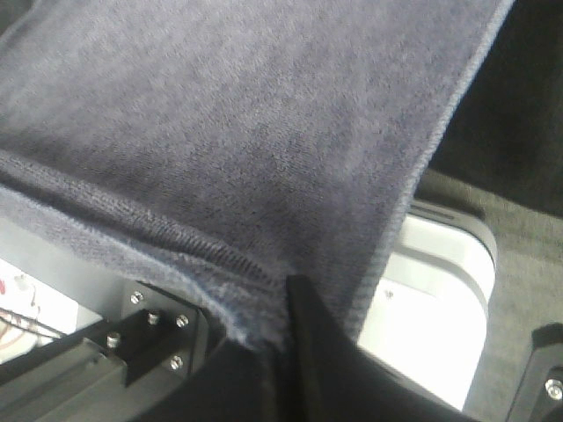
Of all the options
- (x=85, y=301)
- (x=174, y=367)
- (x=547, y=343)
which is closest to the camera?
(x=547, y=343)

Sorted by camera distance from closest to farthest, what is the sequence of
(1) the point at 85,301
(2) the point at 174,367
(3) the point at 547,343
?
(3) the point at 547,343 < (2) the point at 174,367 < (1) the point at 85,301

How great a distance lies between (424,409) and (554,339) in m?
0.221

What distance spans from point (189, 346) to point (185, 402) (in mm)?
302

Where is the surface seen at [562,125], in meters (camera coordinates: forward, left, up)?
(0.248, -0.156, 0.039)

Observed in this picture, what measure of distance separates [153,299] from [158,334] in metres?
0.032

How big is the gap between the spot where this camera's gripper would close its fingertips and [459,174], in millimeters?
200

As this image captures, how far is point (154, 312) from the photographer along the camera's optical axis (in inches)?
13.96

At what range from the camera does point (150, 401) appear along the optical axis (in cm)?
35.8

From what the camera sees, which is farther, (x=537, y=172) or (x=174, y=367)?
(x=174, y=367)

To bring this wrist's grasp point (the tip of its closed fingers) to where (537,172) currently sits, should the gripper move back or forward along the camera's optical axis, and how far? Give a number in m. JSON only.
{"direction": "forward", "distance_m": 0.136}

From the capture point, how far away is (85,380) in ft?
0.889

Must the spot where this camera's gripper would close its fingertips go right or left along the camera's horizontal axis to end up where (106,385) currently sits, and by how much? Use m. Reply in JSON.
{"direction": "left", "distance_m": 0.111}

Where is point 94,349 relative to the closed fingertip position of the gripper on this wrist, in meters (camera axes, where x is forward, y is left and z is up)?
(0.178, 0.126, -0.072)

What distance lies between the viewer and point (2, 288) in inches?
21.55

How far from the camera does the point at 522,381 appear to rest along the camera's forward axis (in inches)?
9.62

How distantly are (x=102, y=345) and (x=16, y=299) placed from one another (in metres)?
0.306

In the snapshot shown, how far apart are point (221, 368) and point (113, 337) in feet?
0.878

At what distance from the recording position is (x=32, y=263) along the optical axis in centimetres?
50.6

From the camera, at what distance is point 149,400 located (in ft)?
1.175

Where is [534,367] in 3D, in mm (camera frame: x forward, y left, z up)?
(239, -136, -93)

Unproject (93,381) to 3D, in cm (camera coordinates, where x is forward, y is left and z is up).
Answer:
(27.2, 11.5, -11.3)

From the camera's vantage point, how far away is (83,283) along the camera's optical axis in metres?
0.469

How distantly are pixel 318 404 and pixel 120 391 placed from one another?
0.275 m

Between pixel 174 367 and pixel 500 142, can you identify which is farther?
pixel 174 367

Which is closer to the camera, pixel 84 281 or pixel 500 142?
pixel 500 142

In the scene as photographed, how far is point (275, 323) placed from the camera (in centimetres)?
9.3
